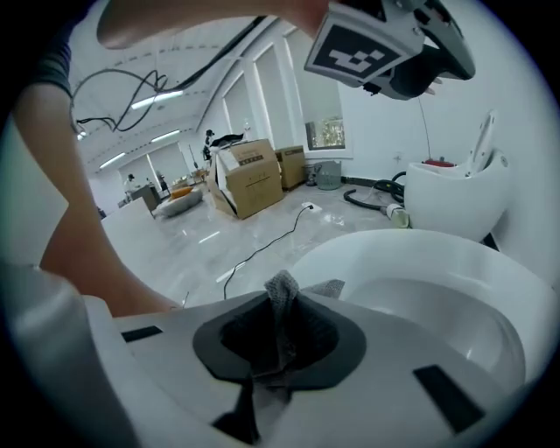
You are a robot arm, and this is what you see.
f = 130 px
Distance from camera to pixel (290,204): does it exceed 0.6 m?
A. Yes
B. No
A. Yes
How far is pixel (269,176) from pixel (194,233)?
A. 0.50 m
B. 1.01 m
B. 1.01 m
Estimate how far from the lens pixel (188,244) is.
A. 9.87 m
B. 2.32 m
C. 1.13 m
D. 4.79 m
C. 1.13 m
What is the distance between the camera and pixel (164,193)?
A. 8.81 m
B. 4.91 m
C. 2.74 m
B. 4.91 m
distance from camera to pixel (269,176)?
A. 1.32 m
B. 2.81 m
A. 1.32 m
